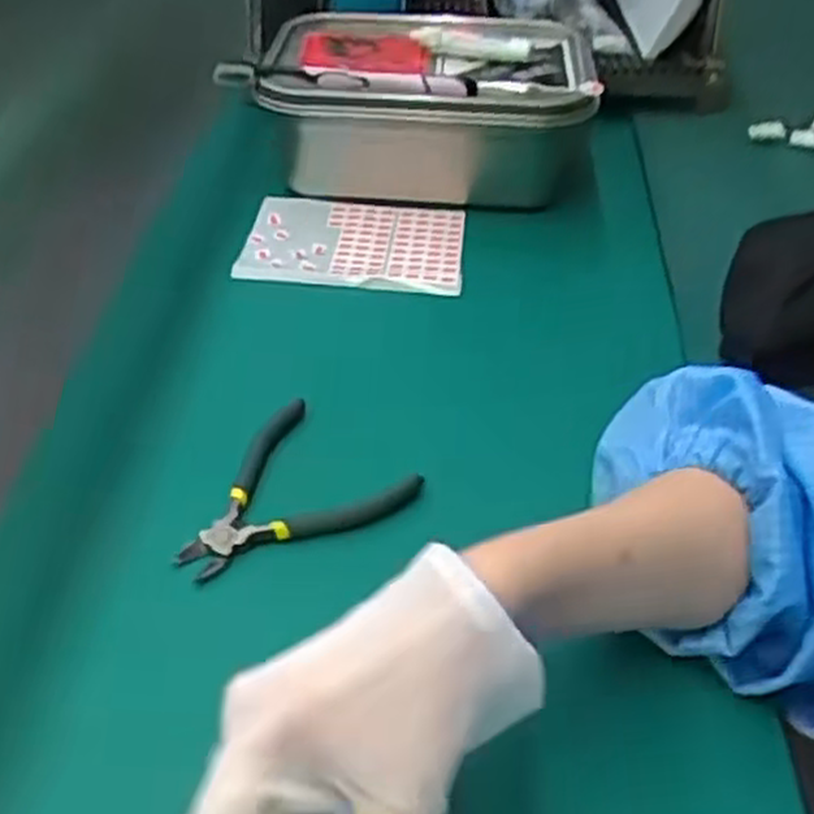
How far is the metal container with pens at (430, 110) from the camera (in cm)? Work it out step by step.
Edge pixels: (216, 81), (601, 98)
Physical span ≈ 29.4 cm
Apparent span = √((601 − 216)² + (98 − 81)²) = 385 px
Focal length ≈ 940 px
Distance = focal length × physical span / apparent span = 940 × 29.4 / 385 = 71.8 cm
